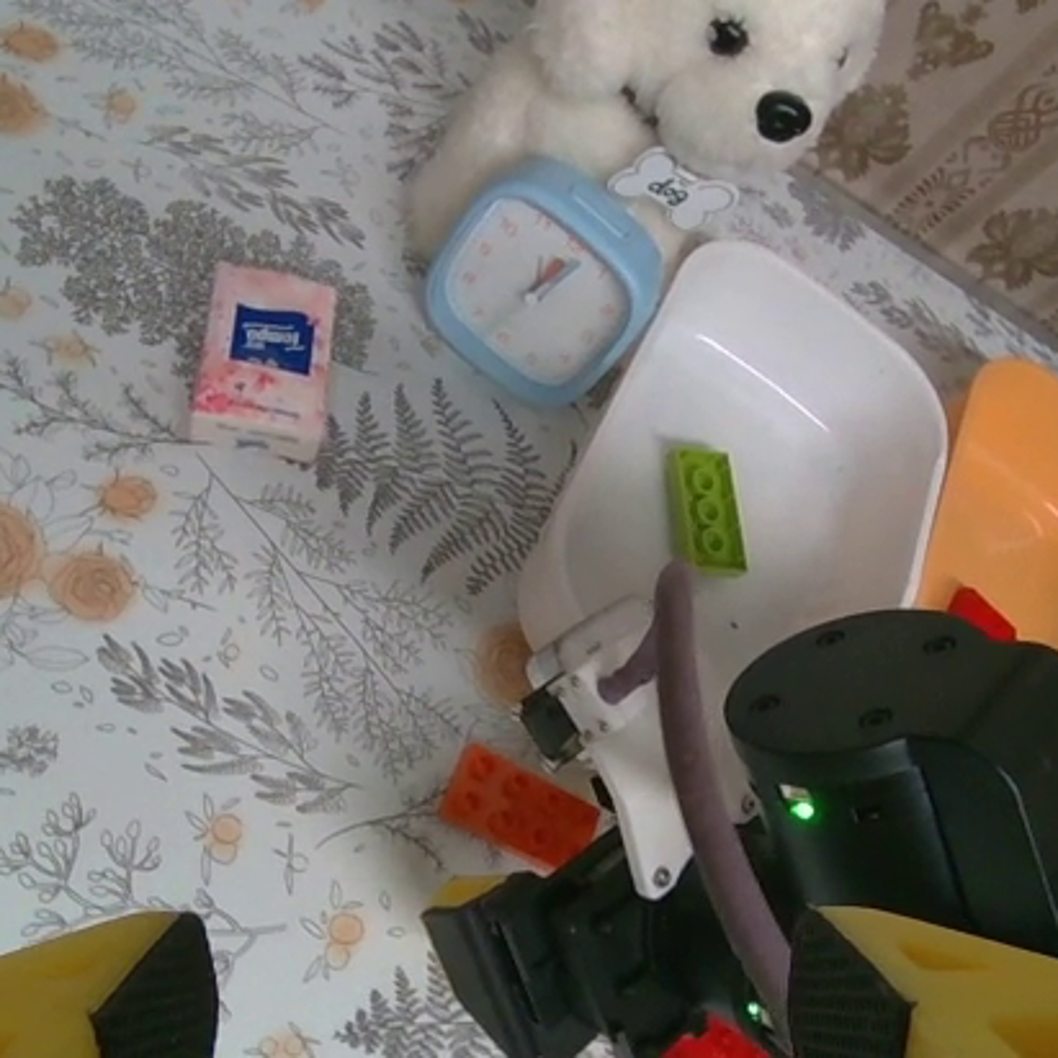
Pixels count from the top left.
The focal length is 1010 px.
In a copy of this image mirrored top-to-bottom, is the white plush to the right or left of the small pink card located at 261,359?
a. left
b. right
b
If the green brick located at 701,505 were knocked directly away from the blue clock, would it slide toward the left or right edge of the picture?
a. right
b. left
a
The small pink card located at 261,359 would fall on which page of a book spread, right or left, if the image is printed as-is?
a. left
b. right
a
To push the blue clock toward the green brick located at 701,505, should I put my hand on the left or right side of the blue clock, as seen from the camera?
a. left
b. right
a
